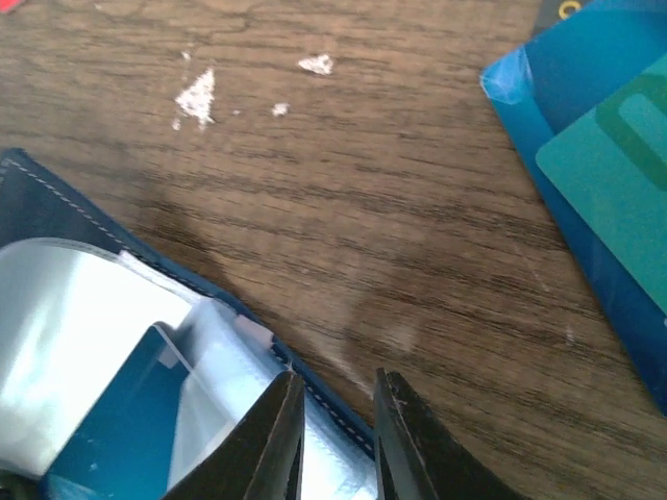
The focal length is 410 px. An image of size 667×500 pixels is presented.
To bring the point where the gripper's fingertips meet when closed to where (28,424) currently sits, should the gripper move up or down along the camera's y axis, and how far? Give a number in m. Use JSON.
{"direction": "down", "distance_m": 0.022}

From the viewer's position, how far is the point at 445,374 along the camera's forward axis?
3.98 inches

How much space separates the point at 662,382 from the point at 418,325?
0.167 feet

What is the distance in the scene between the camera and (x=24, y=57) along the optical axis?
16.3 cm

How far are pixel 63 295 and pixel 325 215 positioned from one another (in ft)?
0.26

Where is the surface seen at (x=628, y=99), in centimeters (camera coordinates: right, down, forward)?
(6.1, -3.1, 8.2)

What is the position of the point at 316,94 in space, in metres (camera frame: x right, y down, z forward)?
(-0.004, -0.043, 0.113)

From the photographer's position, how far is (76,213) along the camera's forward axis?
0.12 metres

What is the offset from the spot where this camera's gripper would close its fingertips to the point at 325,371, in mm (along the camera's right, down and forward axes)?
(-3, 0, 19)

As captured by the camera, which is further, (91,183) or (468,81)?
(91,183)

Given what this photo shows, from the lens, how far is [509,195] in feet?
0.31

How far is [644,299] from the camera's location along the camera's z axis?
0.08 metres

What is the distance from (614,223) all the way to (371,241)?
5.4 cm

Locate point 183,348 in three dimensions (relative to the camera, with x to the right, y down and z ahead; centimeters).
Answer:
(-4.2, 2.8, 11.6)

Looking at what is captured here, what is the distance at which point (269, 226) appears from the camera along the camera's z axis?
120mm

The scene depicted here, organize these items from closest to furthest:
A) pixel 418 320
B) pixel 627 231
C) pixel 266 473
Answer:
pixel 266 473
pixel 627 231
pixel 418 320

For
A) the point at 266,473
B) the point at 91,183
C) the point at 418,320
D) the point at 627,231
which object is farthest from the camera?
the point at 91,183

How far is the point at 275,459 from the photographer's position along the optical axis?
67 millimetres

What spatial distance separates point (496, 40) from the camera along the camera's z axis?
0.10 meters

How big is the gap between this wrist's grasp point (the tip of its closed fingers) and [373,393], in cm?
1.7

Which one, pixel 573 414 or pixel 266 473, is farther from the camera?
pixel 573 414

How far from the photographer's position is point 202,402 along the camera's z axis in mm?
112

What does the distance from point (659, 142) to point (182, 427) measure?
0.13m

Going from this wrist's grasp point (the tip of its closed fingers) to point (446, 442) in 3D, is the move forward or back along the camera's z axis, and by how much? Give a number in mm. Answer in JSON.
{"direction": "back", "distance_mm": 33}

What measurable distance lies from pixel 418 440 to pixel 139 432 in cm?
9.5

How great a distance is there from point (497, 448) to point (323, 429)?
0.04 meters

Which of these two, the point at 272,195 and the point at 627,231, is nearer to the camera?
the point at 627,231
